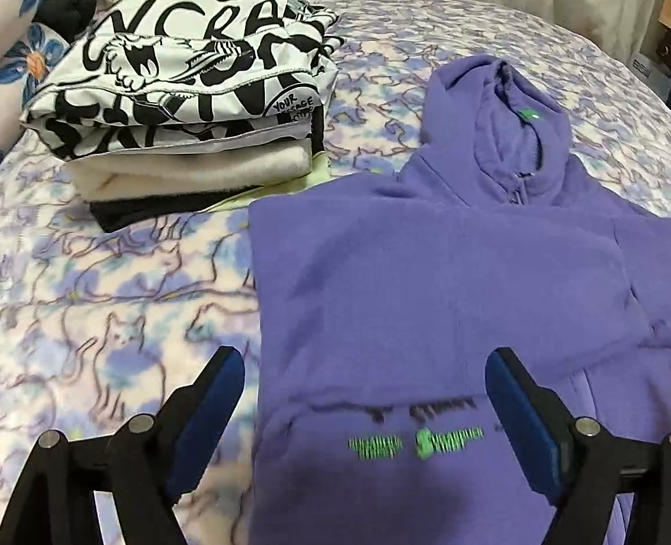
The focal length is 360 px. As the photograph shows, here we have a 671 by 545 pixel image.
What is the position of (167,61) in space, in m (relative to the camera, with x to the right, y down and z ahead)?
(-0.156, -0.188, 0.257)

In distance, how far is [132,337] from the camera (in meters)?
0.254

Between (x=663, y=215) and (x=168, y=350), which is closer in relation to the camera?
(x=168, y=350)

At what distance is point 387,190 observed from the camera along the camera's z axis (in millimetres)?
332

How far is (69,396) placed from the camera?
8.57 inches

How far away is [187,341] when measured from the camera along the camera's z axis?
25.6cm

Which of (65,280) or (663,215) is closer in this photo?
(65,280)

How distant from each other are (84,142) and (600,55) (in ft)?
3.908

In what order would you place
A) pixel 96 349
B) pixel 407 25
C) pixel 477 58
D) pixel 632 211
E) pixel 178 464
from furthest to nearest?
1. pixel 407 25
2. pixel 477 58
3. pixel 632 211
4. pixel 96 349
5. pixel 178 464

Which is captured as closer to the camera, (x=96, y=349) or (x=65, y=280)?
(x=96, y=349)

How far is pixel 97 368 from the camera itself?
23.5 centimetres

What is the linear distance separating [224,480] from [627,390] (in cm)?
31.4

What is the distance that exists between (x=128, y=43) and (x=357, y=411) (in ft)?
1.259

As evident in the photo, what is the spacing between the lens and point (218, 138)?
0.919 feet

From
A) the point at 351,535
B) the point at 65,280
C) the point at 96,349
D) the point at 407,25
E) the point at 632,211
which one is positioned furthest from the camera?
the point at 407,25

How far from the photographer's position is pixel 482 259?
0.940 feet

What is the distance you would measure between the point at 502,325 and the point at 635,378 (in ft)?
0.464

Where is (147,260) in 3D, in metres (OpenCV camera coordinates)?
(-0.177, -0.010, 0.304)

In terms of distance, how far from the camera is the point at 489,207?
0.323 metres

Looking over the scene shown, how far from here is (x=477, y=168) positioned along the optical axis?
0.347 metres

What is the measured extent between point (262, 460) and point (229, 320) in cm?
11.5

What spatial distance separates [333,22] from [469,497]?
0.465m

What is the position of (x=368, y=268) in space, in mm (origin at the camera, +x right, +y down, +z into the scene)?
(26, -3, 278)
